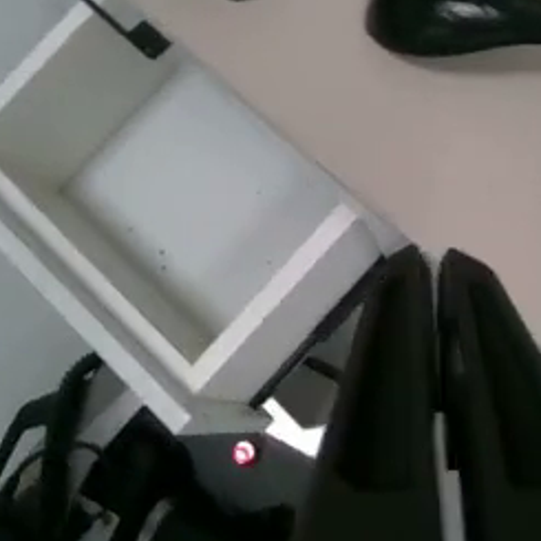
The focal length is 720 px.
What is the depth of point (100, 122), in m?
0.72
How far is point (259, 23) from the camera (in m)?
0.29
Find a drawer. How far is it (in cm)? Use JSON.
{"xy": [188, 237], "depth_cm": 71.7}
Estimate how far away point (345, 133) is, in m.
0.27
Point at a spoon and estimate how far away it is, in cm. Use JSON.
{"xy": [453, 7], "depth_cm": 25.3}
